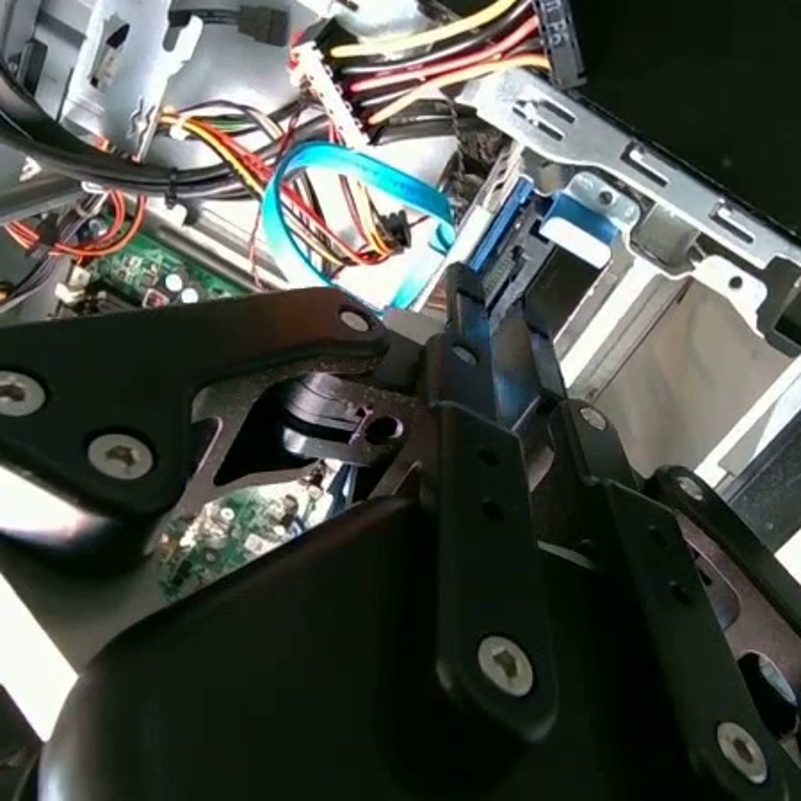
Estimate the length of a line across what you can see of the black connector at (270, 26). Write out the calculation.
Real size ≈ 2.1 cm
Edge pixels: (239, 20), (289, 30)
Apparent size = sqrt((289 - 239)^2 + (30 - 20)^2) = 51 px
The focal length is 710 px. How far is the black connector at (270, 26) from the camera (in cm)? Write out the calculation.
Distance from the camera = focal length * real size / apparent size = 710 * 2.1 / 51 = 29.2 cm
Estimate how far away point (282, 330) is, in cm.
10.0
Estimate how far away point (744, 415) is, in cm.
16.5
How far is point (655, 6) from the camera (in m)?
0.127
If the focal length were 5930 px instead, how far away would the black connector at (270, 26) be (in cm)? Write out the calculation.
Distance from the camera = focal length * real size / apparent size = 5930 * 2.1 / 51 = 244.2 cm
